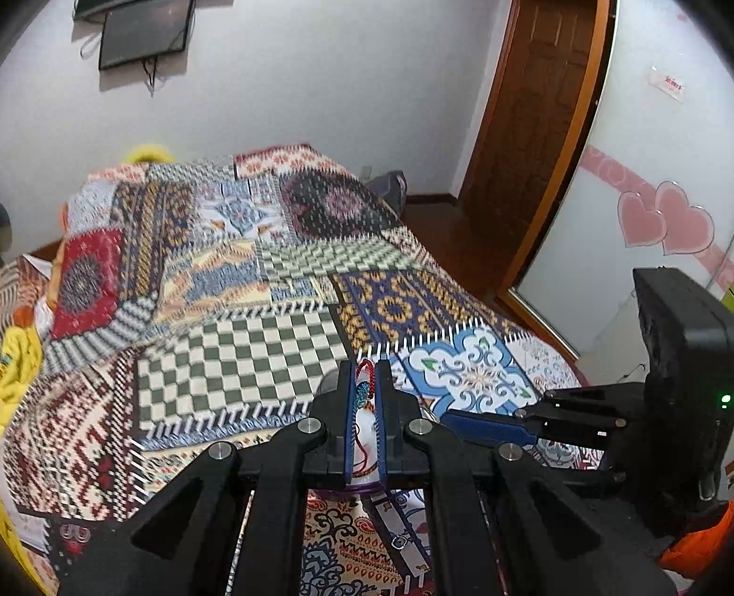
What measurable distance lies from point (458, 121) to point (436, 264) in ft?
5.76

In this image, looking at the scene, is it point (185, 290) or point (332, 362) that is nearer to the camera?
point (332, 362)

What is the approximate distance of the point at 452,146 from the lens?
6.140 ft

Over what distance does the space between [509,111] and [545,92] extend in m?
0.32

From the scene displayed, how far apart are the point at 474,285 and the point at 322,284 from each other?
1.32 meters

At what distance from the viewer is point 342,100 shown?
1.26 meters

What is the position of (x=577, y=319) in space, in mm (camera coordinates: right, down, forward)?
(883, 90, 984)

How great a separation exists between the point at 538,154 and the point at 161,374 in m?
1.98

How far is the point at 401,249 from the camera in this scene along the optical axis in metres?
0.57

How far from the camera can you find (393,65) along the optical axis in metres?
1.22

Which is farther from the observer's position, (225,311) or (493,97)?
(493,97)

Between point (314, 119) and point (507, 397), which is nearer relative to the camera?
point (507, 397)

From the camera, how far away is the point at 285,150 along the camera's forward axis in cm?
69.1

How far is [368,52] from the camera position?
3.630 ft

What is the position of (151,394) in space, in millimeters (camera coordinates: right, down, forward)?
(-188, 85, 191)

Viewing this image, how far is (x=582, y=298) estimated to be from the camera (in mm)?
946

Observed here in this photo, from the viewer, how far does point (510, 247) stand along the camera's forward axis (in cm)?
177.2

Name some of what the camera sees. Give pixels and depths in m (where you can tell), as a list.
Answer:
- blue tassel (363, 390)
- wooden door (531, 111): 1.336 m
- small ring (398, 542)
